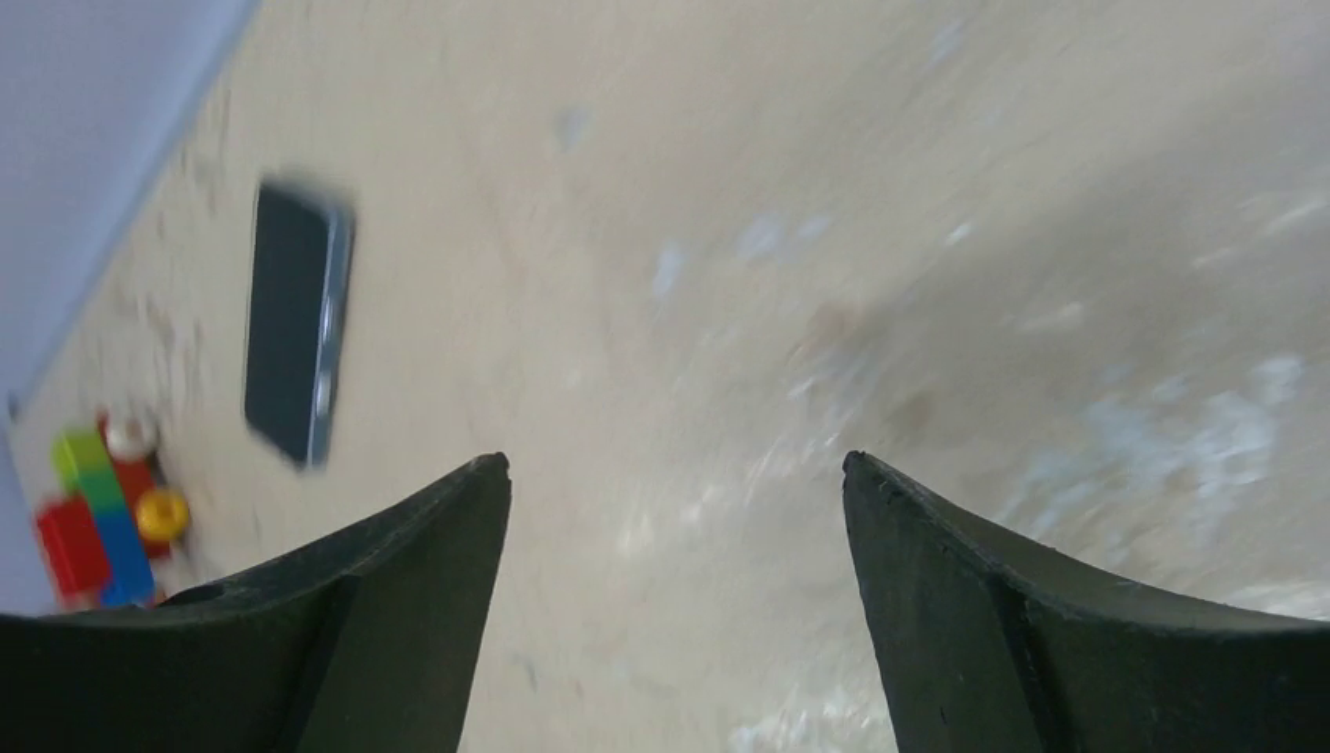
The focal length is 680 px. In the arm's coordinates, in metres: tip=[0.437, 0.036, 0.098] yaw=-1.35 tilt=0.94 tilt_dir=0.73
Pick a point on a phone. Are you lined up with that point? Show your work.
Phone: pixel (301, 218)
Spot straight below the gripper: (816, 462)
Error right in the picture ≈ -0.261 m
Error up in the picture ≈ 0.104 m
Picture right, in the arm's axes = (cos(yaw), sin(yaw)) = (cos(-1.35), sin(-1.35)) = (0.219, -0.976)
Picture up, in the arm's axes = (-sin(yaw), cos(yaw)) = (0.976, 0.219)
Move = error right × picture right + error up × picture up = -0.261 × (0.219, -0.976) + 0.104 × (0.976, 0.219) = (0.044, 0.278) m
New position = tip + move = (0.437, 0.036) + (0.044, 0.278) = (0.481, 0.314) m
Distance to move = √(0.044² + 0.278²) = 0.281 m
Lined up (within 0.02 m)? 0.281 ≥ 0.02, so no
